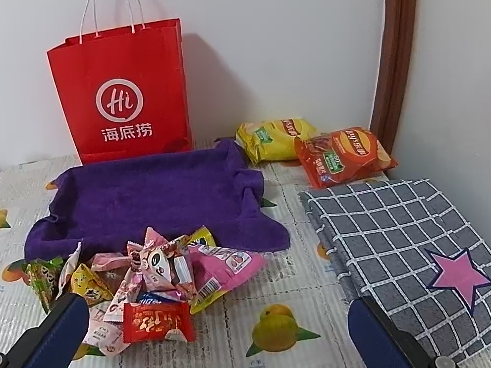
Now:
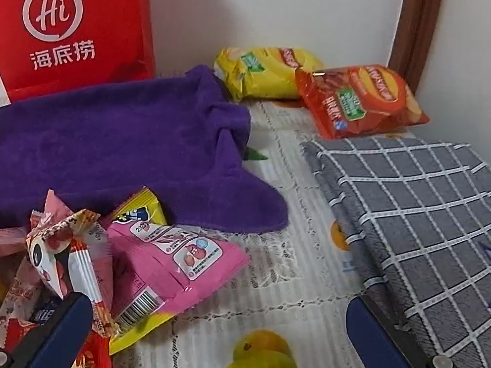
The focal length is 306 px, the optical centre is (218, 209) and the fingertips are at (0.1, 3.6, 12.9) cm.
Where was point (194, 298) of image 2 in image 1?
[238, 283]
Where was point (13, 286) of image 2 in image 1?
[122, 285]
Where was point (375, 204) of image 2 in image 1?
[344, 229]
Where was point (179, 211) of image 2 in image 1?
[223, 239]
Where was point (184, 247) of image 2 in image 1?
[230, 257]
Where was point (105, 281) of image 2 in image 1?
[191, 273]
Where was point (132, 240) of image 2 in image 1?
[201, 254]
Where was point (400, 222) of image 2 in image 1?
[360, 239]
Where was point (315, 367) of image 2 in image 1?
[308, 324]
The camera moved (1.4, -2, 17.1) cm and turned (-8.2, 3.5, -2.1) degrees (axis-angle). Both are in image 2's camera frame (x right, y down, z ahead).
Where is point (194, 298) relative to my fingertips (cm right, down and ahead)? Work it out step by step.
Same point in image 1: (238, 283)
Lens distortion: small
With the camera's turn undone = (238, 283) rotated by (8.2, -3.5, 2.1) degrees = (217, 238)
Parallax in y = 238 - 298 = -60 px
Pixels from centre = 238 - 209 = 29 px
Depth = (focal length * move down - pixels from centre * move ahead) / parallax = (306 * (-2) - 29 * 17.1) / (-60) = (-612 - 495.9) / (-60) = -1107.9 / (-60) = 18.5 cm
Right of the camera ~ -1.5 cm
Down from the camera ~ 5.6 cm
From the fingertips = (right, down, depth) - fingertips = (-1.5, 5.6, 18.5) - (0.1, 3.6, 12.9) = (-1.6, 2.0, 5.6) cm
Between the fingers? no
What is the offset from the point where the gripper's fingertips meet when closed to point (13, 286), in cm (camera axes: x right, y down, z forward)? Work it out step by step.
Same point in image 1: (122, 285)
Lens distortion: too large to triangulate
Estimated depth ~ 19.0 cm
Right of the camera ~ -15.7 cm
Down from the camera ~ 5.9 cm
From the fingertips = (right, down, depth) - fingertips = (-15.7, 5.9, 19.0) - (0.1, 3.6, 12.9) = (-15.8, 2.3, 6.1) cm
Between the fingers? no
